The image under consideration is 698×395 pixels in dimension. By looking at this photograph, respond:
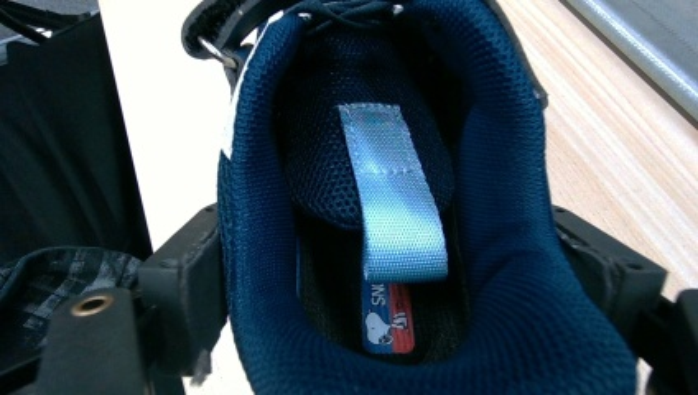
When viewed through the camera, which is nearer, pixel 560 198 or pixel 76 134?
pixel 560 198

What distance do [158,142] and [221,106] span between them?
0.116 ft

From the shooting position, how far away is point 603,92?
0.17m

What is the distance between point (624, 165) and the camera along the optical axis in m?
0.16

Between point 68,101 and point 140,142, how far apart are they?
242 millimetres

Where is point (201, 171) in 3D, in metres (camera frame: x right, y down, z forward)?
(-0.069, -0.012, 0.169)

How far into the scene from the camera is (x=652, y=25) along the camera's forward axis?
18.2 cm

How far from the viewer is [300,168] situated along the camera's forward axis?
0.248 feet

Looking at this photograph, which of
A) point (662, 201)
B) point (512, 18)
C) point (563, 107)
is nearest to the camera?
point (662, 201)

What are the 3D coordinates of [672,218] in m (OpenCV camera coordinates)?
(0.134, 0.009, 0.147)

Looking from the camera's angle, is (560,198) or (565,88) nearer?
(560,198)

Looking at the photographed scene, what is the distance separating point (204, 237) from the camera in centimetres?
7.6

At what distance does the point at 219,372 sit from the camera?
0.13 metres

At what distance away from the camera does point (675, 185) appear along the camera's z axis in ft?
0.50

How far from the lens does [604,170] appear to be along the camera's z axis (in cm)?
15.7

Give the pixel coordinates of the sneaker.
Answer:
(394,190)

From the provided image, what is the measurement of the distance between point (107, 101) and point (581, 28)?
389mm

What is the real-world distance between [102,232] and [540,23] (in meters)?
0.36
